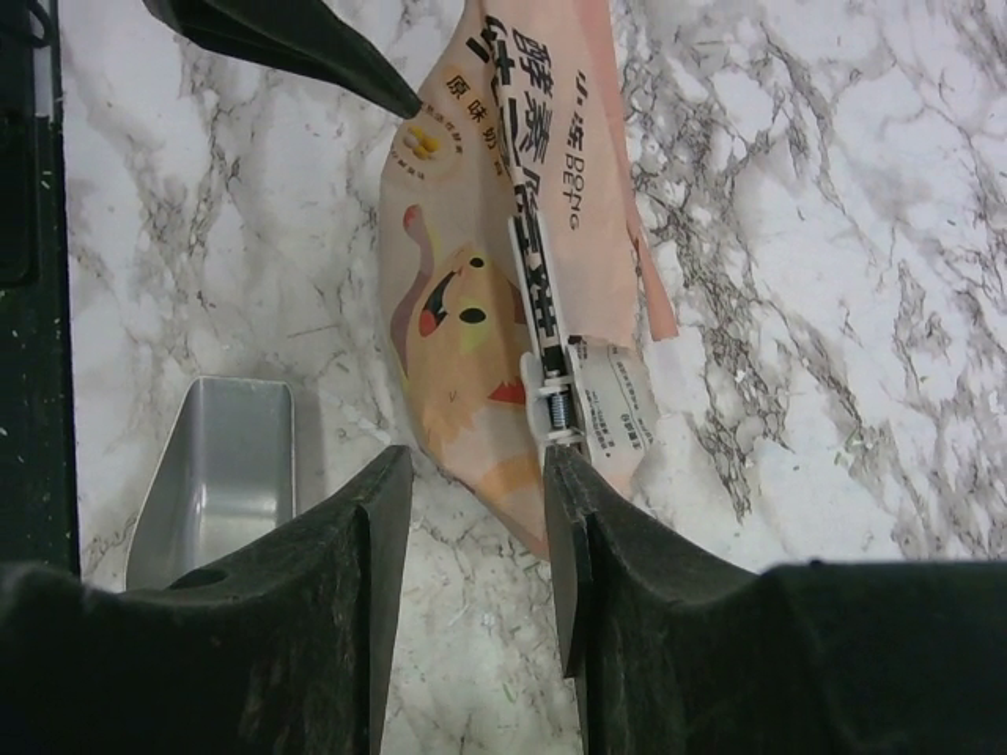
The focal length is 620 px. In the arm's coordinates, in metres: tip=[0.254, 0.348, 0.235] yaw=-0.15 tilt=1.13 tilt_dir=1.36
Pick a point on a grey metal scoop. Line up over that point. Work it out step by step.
Grey metal scoop: pixel (222, 488)
Going straight down, the gripper lands at: (446, 501)
Offset right in the image ≈ -0.125 m
Offset up in the image ≈ 0.007 m
Image right, in the arm's axes = (cos(yaw), sin(yaw)) = (cos(-0.15), sin(-0.15)) = (0.989, -0.149)
Image up, in the arm's axes = (-sin(yaw), cos(yaw)) = (0.149, 0.989)
Move = offset right · image right + offset up · image up = -0.125 · (0.989, -0.149) + 0.007 · (0.149, 0.989) = (-0.123, 0.026) m
New position = tip + move = (0.254, 0.348) + (-0.123, 0.026) = (0.131, 0.374) m
Length of the move = √((-0.123)² + 0.026²) = 0.126 m
Lined up before moving (within 0.02 m)? 0.126 ≥ 0.02, so no
